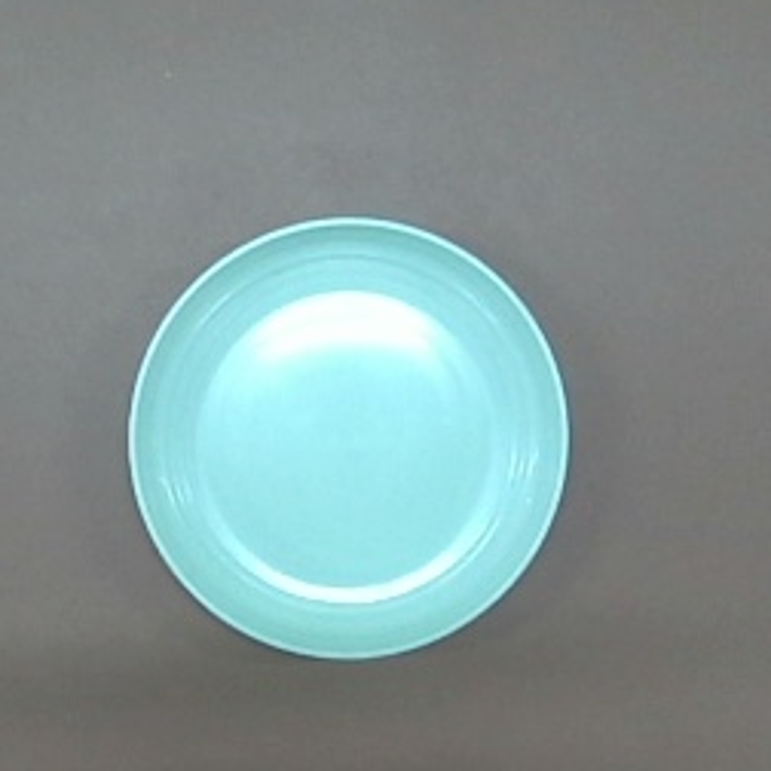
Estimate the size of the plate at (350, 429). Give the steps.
Physical size ≈ 19.7 cm
Edges: (348, 218), (348, 656)
Size in pixels = 656 - 218 = 438 px
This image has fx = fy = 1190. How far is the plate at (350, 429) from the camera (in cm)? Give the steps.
Depth = focal length · physical size / size in pixels = 1190 · 19.7 / 438 = 53.5 cm
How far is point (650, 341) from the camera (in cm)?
55.7
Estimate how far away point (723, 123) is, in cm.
54.4
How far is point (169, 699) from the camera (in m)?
0.57
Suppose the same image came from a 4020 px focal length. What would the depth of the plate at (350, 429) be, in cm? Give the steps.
Depth = focal length · physical size / size in pixels = 4020 · 19.7 / 438 = 180.8 cm
